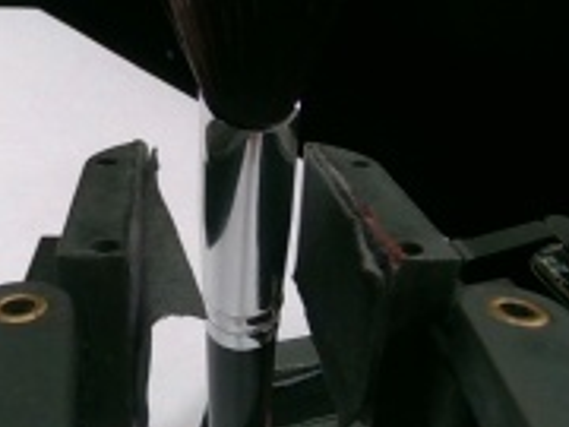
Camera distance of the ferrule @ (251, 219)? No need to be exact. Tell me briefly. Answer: Approximately 0.09 m.
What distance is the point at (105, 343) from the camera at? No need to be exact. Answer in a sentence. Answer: That's 0.08 m.
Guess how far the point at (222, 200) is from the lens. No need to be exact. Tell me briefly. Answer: Depth: 0.09 m.
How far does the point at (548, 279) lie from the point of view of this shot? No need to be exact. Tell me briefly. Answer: Somewhere near 0.19 m.
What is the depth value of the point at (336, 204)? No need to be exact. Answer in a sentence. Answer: I'd estimate 0.09 m.
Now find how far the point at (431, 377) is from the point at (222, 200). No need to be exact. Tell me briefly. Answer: Around 0.03 m, point to point.
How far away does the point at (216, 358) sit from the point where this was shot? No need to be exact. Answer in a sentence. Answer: I'd say 0.11 m.
